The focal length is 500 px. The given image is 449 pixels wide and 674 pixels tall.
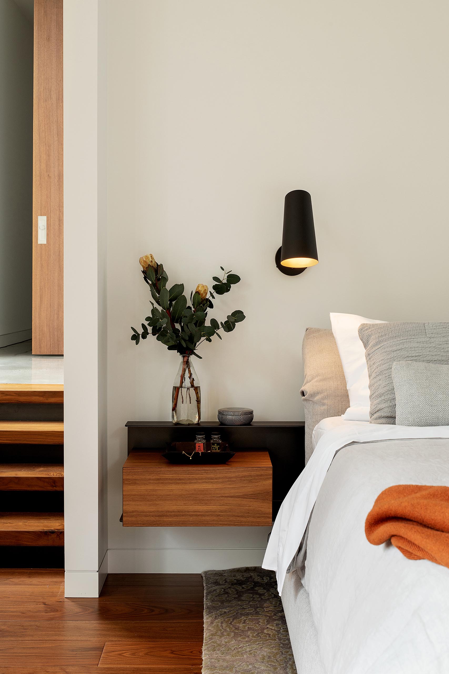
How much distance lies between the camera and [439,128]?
2.38 metres

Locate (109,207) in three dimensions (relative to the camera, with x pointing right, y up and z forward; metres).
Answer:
(-0.54, 0.60, 2.33)

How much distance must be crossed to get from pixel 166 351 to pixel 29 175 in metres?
3.77

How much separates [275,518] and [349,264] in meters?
1.22

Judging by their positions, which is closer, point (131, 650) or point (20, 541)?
point (131, 650)

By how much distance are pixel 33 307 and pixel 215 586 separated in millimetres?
2598

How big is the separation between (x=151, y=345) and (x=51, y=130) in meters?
2.44

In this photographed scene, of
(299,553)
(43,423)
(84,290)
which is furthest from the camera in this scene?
(43,423)

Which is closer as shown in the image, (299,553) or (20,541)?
(299,553)

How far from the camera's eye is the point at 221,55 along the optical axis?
7.65ft

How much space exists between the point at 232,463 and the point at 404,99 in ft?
6.09

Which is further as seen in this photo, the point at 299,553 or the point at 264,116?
the point at 264,116

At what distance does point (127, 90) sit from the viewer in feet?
7.61

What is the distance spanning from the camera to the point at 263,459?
2.08 meters

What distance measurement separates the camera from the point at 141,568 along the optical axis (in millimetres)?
2320

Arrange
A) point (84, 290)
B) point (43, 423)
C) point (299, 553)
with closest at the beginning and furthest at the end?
point (299, 553) → point (84, 290) → point (43, 423)

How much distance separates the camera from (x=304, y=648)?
1.39 metres

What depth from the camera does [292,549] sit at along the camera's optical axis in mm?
1591

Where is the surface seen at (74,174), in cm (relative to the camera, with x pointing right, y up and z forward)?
(-62, 67, 208)

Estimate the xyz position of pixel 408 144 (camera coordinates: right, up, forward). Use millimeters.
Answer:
(874, 911, 2377)

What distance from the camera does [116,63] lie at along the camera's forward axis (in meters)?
2.31

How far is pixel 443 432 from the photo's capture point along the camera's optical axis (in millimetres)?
1566

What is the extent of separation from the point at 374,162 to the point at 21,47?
13.9 feet
